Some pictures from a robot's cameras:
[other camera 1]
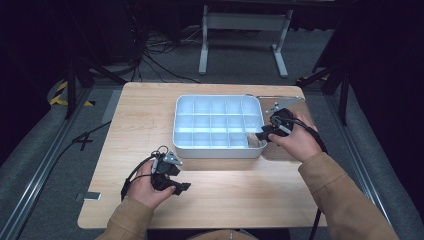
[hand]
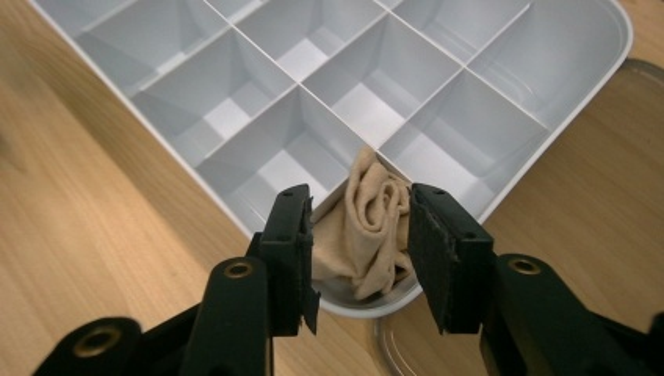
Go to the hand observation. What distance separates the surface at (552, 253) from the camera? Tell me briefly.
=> The surface at (552, 253) is at a depth of 22.2 cm.
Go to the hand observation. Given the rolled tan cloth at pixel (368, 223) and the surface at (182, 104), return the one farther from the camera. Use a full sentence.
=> Between the rolled tan cloth at pixel (368, 223) and the surface at (182, 104), the greater distance from the camera belongs to the surface at (182, 104).
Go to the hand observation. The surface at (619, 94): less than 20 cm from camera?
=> no
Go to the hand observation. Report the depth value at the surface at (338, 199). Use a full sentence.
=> Measured from the camera, the surface at (338, 199) is 18.6 cm away.
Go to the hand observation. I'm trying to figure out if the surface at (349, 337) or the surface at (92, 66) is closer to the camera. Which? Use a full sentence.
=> Of the two, the surface at (349, 337) and the surface at (92, 66), the one nearest the camera is the surface at (92, 66).
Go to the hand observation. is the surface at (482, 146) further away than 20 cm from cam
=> yes
